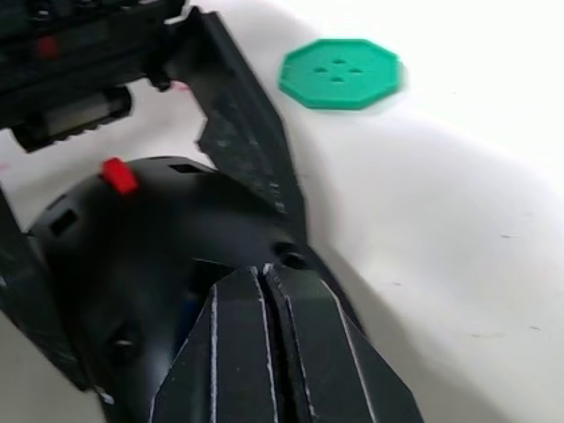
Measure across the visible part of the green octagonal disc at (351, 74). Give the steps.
Real size ≈ 4.5 cm
Opposite edges: (281, 74), (400, 74)
Size in the image = 400 − 281 = 119 px
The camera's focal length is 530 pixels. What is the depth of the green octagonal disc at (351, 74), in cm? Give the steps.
Distance = focal length × real size / size in the image = 530 × 4.5 / 119 = 20.0 cm
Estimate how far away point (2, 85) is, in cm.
12.9
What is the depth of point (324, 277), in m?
0.118
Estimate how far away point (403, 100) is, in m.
0.192
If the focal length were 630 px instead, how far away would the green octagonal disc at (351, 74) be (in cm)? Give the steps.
Distance = focal length × real size / size in the image = 630 × 4.5 / 119 = 23.8 cm
